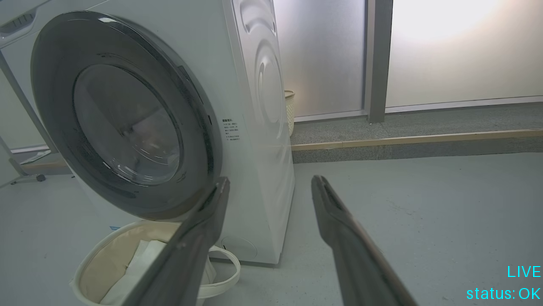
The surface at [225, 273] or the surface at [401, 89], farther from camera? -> surface at [401, 89]
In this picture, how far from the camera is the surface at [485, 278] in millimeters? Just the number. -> 506
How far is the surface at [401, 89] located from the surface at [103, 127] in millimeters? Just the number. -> 1439
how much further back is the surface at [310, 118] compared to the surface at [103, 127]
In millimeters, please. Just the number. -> 808
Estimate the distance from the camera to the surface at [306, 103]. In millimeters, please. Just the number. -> 1346
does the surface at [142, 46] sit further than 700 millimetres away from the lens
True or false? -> False.
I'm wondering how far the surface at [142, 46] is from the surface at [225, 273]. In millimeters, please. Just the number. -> 647
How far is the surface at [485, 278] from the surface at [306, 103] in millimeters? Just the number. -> 1111
